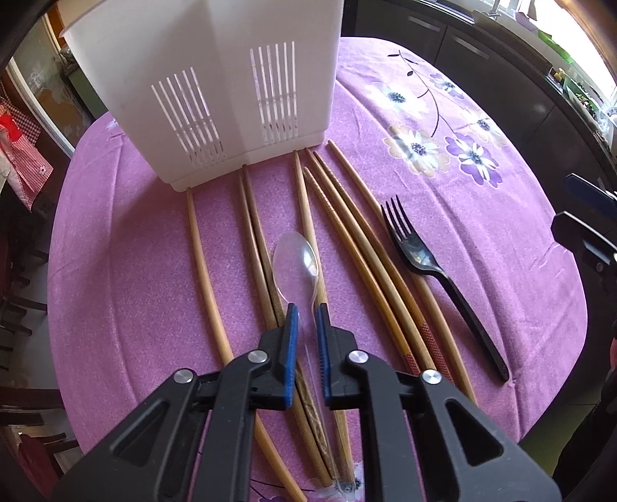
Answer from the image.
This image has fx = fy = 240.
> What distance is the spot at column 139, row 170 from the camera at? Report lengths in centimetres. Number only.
17.8
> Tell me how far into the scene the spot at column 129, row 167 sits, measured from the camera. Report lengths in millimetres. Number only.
181
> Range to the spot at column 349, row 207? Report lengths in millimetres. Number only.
157
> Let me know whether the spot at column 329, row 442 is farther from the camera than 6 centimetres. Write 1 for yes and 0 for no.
1
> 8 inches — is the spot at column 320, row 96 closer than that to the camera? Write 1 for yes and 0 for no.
1
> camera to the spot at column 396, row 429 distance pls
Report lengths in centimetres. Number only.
4.4
